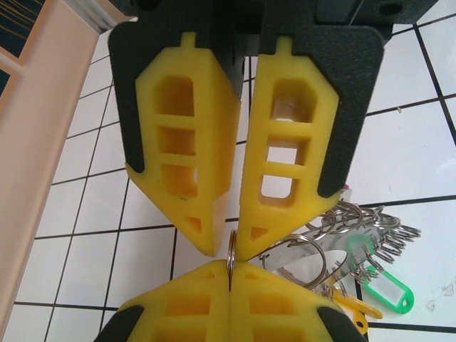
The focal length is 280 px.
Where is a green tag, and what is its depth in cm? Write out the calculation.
Location: (385, 288)
Endpoints: (382, 303), (399, 281)
Apparent size = √((399 - 382)² + (303 - 281)²) = 28 px
Actual size ≈ 2.2 cm
Depth = focal length · actual size / apparent size = 280 · 2.2 / 28 = 22.0 cm
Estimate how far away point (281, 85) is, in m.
0.067
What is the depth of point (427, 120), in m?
0.269
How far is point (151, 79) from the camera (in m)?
0.070
